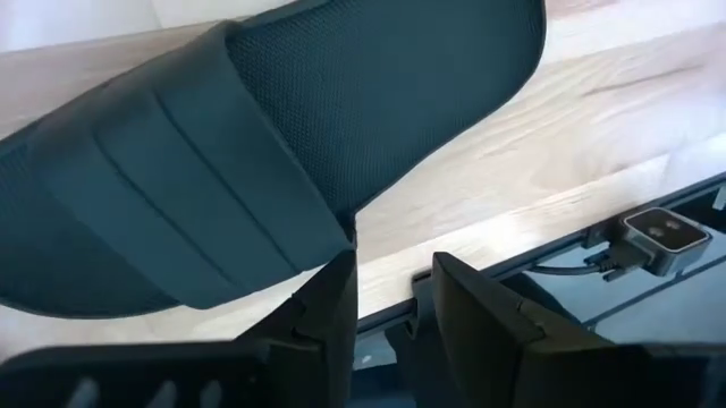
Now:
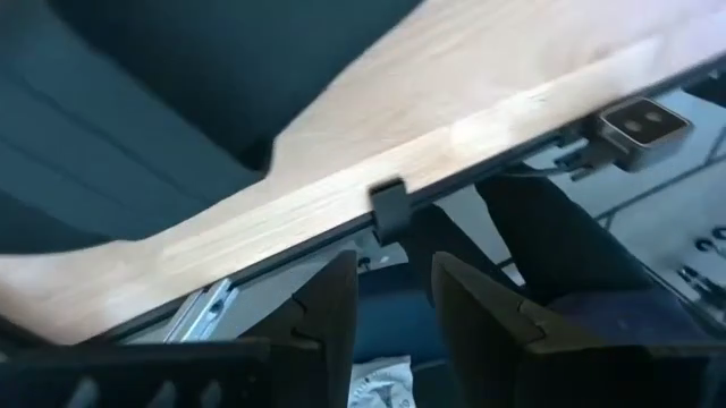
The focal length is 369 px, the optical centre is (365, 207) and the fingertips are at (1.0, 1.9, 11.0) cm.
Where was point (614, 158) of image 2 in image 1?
[641, 261]
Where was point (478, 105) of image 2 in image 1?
[519, 202]
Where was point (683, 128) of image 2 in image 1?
[704, 239]
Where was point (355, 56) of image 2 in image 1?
[434, 147]
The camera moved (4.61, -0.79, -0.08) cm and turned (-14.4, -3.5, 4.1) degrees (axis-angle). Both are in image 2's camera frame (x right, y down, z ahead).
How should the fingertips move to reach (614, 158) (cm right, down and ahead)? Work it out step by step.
Same point in image 1: (641, 261)
Lens distortion: small
Without the rotation = (641, 261) rotated by (14.4, 3.5, -4.1) degrees = (678, 146)
Disparity in x = 678 − 614 = 64 px
Pixels from centre = 678 − 365 = 313 px
Depth = (focal length × move right − pixels from centre × move ahead) / disparity = (369 × 4.61 − 313 × (-0.08)) / 64 = (1701.09 − (-25.04)) / 64 = 1726.13 / 64 = 27.0 cm
Right of the camera ≈ 18.5 cm
Down from the camera ≈ -3.7 cm
Offset = (right, down, depth) − fingertips = (18.5, -3.7, 27.0) − (1.0, 1.9, 11.0) = (17.5, -5.6, 16.0) cm
If I closed now, would that point be between the fingertips? no
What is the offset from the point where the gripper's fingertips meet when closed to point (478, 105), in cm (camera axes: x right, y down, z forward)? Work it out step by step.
Same point in image 1: (519, 202)
Lens distortion: small
Without the rotation = (519, 202) rotated by (14.4, 3.5, -4.1) degrees = (549, 93)
Disparity in x = 549 − 478 = 71 px
Pixels from centre = 549 − 365 = 184 px
Depth = (focal length × move right − pixels from centre × move ahead) / disparity = (369 × 4.61 − 184 × (-0.08)) / 71 = (1701.09 − (-14.72)) / 71 = 1715.81 / 71 = 24.2 cm
Right of the camera = (x − centre x) × depth / focal length = (478 − 365) × 24.2 / 369 = 7.4 cm
Down from the camera = (y − centre y) × depth / focal length = (105 − 207) × 24.2 / 369 = -6.7 cm
Offset = (right, down, depth) − fingertips = (7.4, -6.7, 24.2) − (1.0, 1.9, 11.0) = (6.4, -8.6, 13.2) cm
If I closed now, would that point be between the fingertips? no
